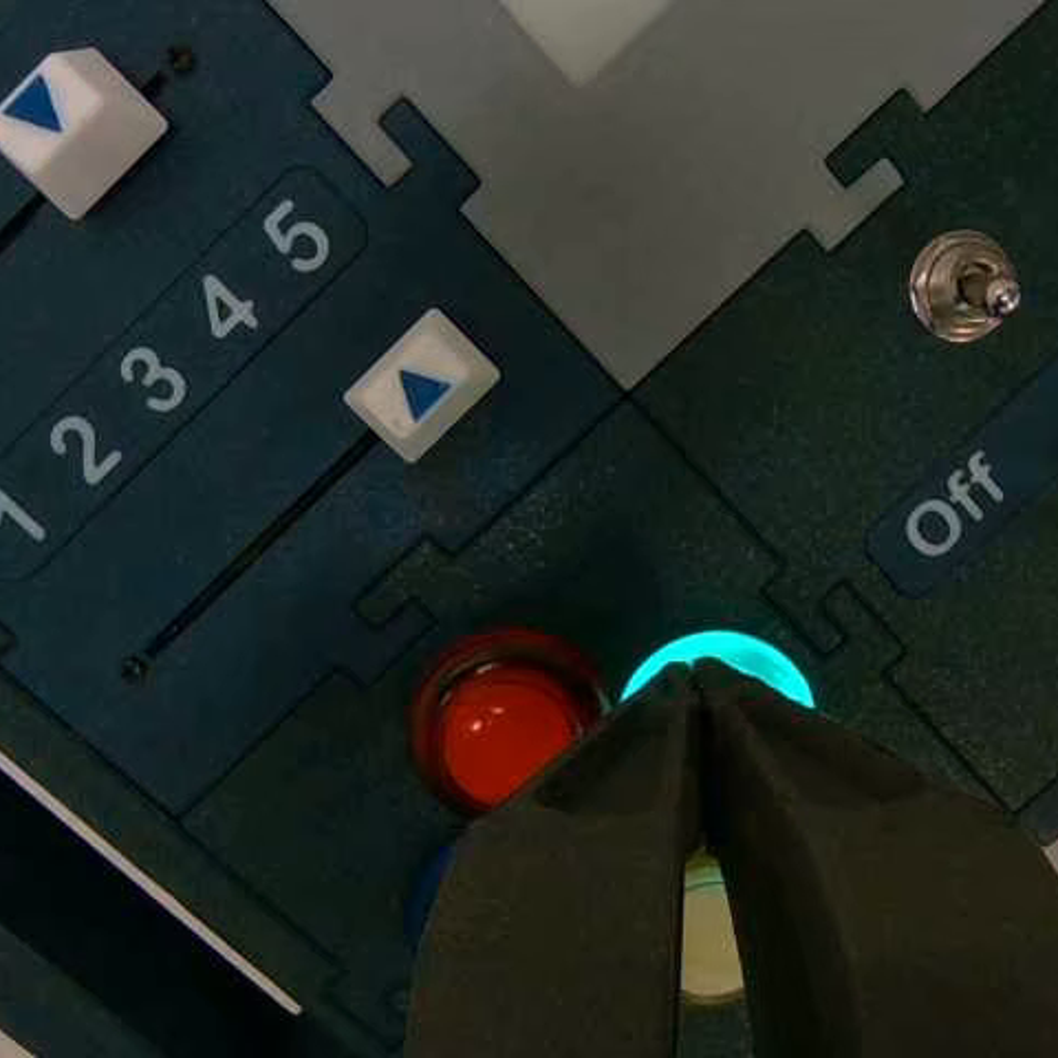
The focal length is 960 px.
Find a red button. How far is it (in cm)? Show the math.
Pixel: (505, 706)
Edges: (428, 780), (565, 643)
Size in the image = √((565 - 428)² + (780 - 643)²) = 194 px
Actual size ≈ 3.0 cm
Depth = focal length · actual size / size in the image = 960 · 3.0 / 194 = 14.8 cm
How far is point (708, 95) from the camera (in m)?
0.140
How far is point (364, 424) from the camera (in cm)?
14.4
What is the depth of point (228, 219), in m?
0.137
